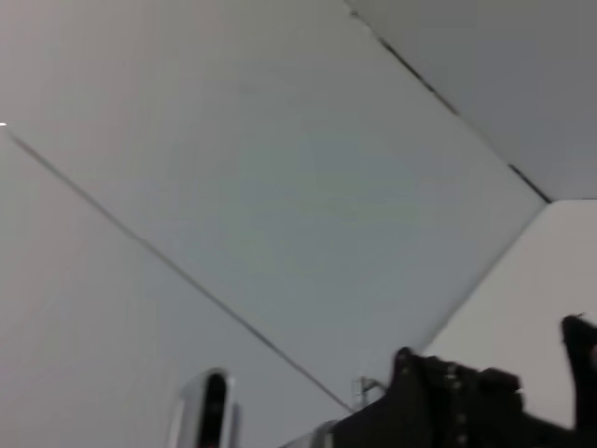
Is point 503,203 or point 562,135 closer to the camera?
point 562,135

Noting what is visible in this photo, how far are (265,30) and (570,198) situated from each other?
45.2cm

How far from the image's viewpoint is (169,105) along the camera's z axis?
713 millimetres

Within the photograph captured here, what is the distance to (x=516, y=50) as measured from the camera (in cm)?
55.8

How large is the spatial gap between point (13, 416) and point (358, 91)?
1.975ft

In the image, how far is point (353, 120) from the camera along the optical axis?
2.461 ft

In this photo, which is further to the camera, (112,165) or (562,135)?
(112,165)

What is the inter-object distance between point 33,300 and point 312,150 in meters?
0.396

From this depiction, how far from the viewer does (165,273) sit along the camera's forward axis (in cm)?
72.6

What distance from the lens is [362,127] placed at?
75.3cm

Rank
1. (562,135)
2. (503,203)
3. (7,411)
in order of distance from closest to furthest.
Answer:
1. (562,135)
2. (7,411)
3. (503,203)

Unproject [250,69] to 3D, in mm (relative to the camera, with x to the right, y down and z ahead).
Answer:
(-70, -200, 726)

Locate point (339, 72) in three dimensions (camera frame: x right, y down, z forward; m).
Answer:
(0.044, -0.202, 0.743)

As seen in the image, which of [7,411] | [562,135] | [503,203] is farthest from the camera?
[503,203]

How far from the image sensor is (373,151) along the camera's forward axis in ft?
2.483

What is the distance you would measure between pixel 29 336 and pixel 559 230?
676mm

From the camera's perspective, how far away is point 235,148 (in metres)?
0.729

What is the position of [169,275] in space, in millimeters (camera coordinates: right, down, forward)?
(-175, 64, 727)

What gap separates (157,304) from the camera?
28.61 inches

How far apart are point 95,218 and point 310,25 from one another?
0.367 m

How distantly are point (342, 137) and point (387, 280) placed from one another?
20.4cm

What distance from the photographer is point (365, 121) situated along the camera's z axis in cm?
75.3

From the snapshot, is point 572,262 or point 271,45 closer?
point 572,262
